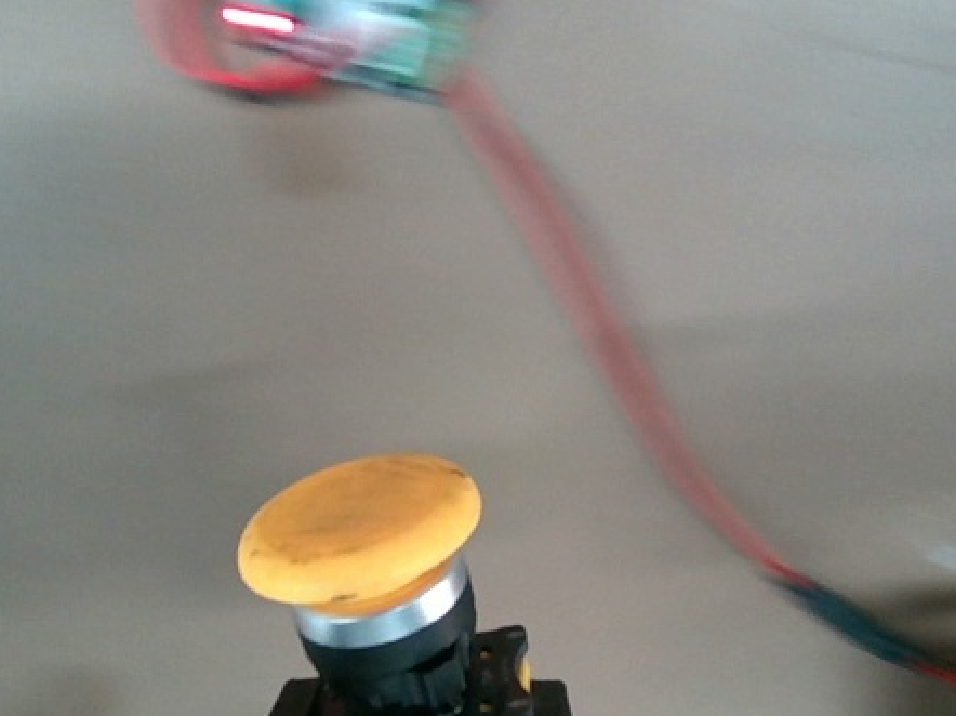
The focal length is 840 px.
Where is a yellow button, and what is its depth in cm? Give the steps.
Position in the image: (364, 531)
Edge pixels: (243, 534), (470, 534)
Span in the image = 470 - 243 = 227 px
True span ≈ 3.7 cm
Distance = focal length * true span / span in the image = 840 * 3.7 / 227 = 13.7 cm
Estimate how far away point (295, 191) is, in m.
0.231
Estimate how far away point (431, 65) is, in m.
0.215
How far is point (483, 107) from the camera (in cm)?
22.3
